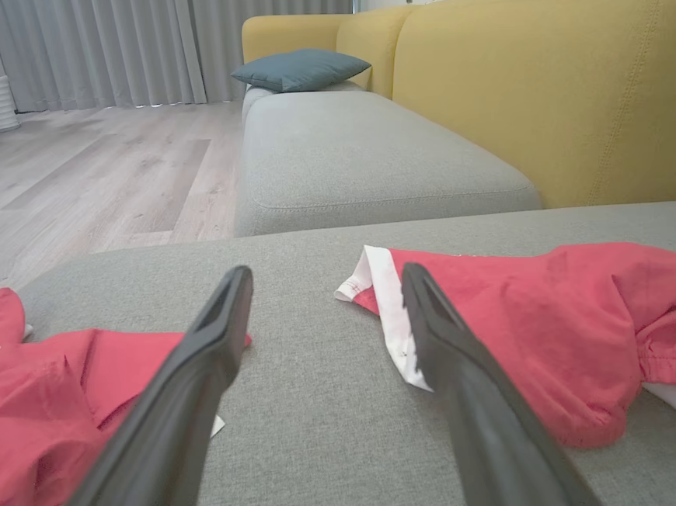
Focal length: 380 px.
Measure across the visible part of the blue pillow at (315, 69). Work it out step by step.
True size ≈ 64.1 cm
Edges: (232, 73), (369, 67)
Size in pixels = sqrt((369 - 232)^2 + (73 - 67)^2) = 137 px
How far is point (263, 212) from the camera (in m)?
0.64
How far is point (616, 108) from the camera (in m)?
0.59
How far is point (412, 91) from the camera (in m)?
1.36
